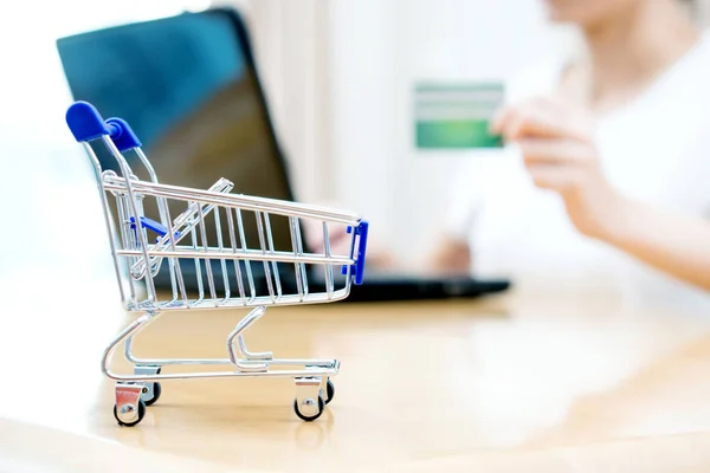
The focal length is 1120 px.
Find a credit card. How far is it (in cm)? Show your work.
Position in the image: (456, 115)
Edges: (414, 120), (502, 103)
Apparent size = sqrt((502 - 414)^2 + (120 - 103)^2) = 90 px
Real size: about 7.3 cm
Depth = focal length * real size / apparent size = 1120 * 7.3 / 90 = 90.8 cm
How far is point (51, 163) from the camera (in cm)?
67.9
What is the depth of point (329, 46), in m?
0.875
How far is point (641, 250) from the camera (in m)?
0.448
